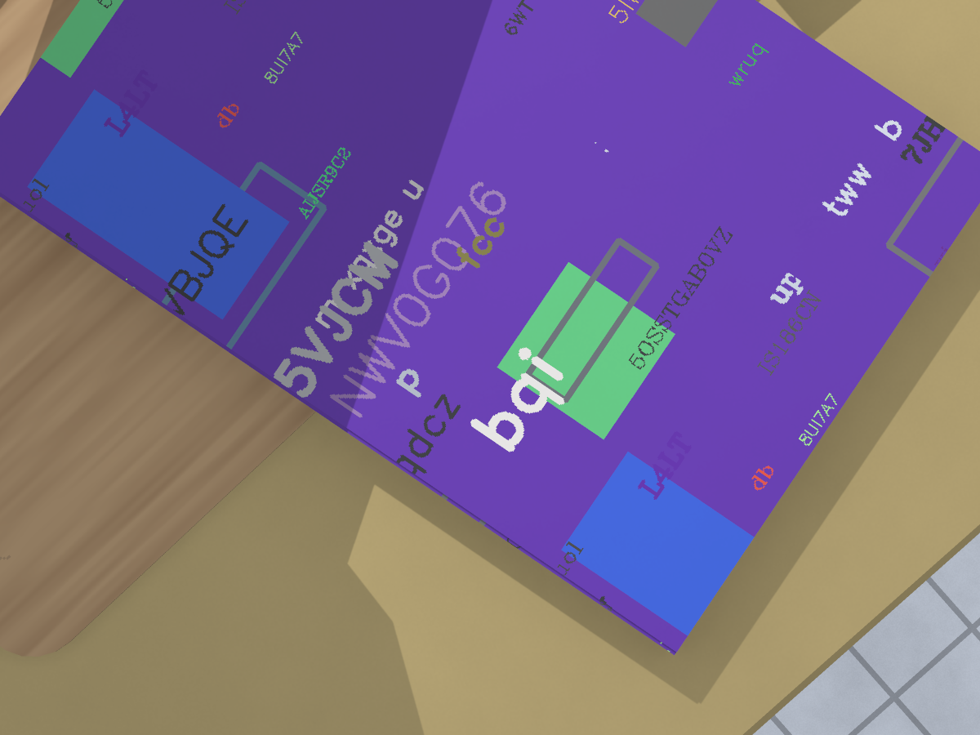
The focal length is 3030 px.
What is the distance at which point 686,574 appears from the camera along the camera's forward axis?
2.630 ft

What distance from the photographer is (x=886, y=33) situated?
0.827 meters

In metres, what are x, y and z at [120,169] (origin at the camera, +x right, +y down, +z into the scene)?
(-0.098, -0.053, 0.806)

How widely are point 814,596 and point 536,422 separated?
91 millimetres

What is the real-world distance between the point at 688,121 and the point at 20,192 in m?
0.178

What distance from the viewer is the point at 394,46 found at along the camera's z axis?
31.81 inches

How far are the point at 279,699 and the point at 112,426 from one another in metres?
0.087

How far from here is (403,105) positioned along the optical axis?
0.807 meters

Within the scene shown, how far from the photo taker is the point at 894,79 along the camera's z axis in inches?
32.55

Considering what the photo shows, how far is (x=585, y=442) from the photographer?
803 mm

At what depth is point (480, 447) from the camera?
2.635 ft

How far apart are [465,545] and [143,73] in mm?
153

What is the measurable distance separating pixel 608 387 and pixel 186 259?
11.7cm

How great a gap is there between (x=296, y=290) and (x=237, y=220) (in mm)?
24

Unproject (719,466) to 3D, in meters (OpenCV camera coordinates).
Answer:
(0.061, 0.026, 0.803)

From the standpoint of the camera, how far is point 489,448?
80.3 centimetres

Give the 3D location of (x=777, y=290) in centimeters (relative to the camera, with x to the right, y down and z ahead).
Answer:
(7.6, -2.0, 80.5)

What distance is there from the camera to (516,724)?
81.9 cm
